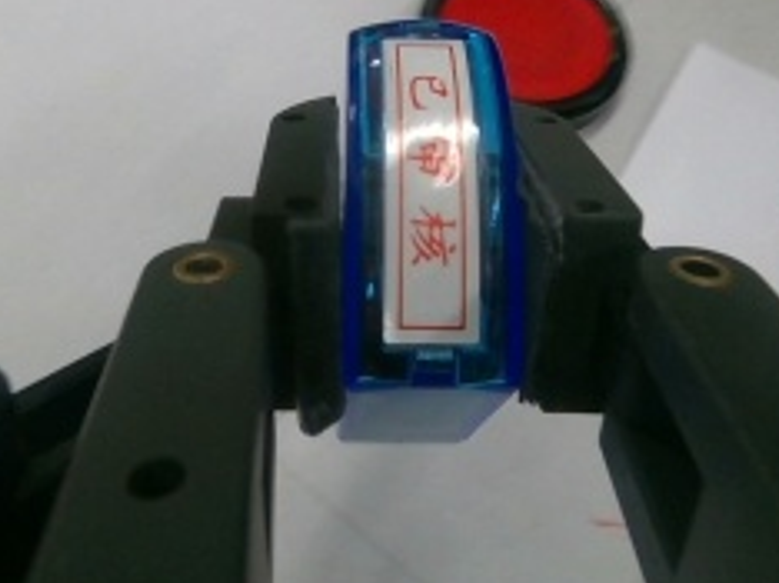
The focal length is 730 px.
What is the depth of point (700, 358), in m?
0.067
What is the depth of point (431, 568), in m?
0.170
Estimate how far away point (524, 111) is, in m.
0.117
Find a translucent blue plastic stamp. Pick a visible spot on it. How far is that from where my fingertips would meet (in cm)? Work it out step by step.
Where the fingertips would meet: pixel (394, 198), depth ≈ 10.8 cm
Translucent blue plastic stamp: pixel (434, 221), depth ≈ 9.7 cm
Ahead = object depth - fingertip depth = 9.7 - 10.8 = -1.1 cm
Right of the fingertips ≈ 0.5 cm
Down from the fingertips ≈ 0.3 cm
Distance = √(ahead² + right² + down²) = √((-1.1)² + 0.5² + 0.3²) = 1.2 cm
